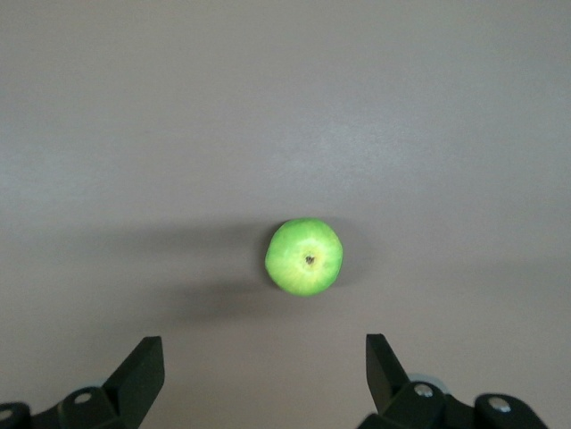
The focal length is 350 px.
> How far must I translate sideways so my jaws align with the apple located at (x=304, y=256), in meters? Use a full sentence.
The lateral offset of the apple located at (x=304, y=256) from the gripper fingertips is 0.029 m right.
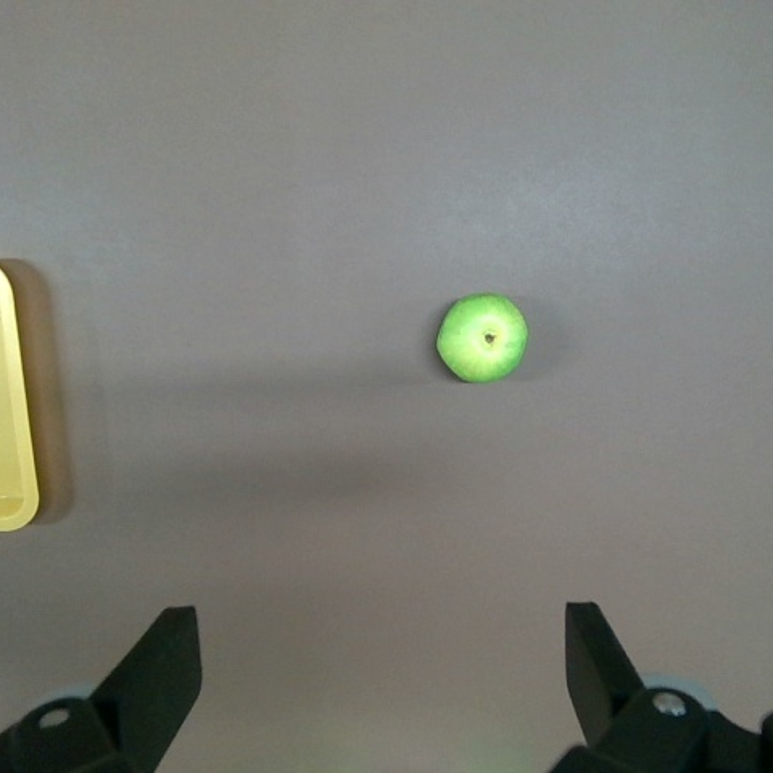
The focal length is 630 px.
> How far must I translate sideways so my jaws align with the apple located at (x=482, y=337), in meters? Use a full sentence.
The lateral offset of the apple located at (x=482, y=337) from the gripper fingertips is 0.064 m right.
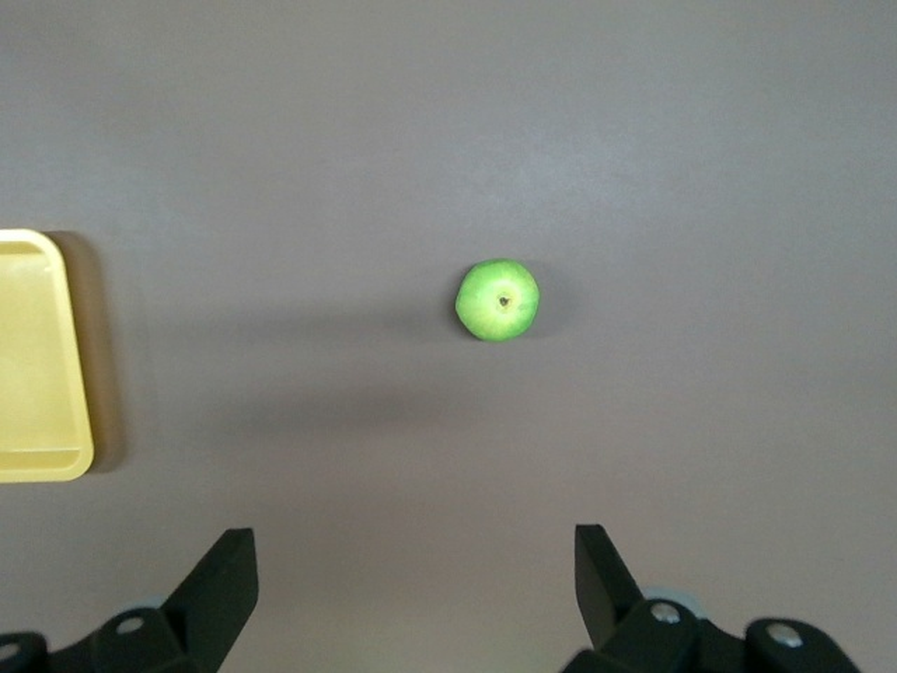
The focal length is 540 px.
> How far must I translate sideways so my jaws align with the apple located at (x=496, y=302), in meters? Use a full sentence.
The lateral offset of the apple located at (x=496, y=302) from the gripper fingertips is 0.055 m right.
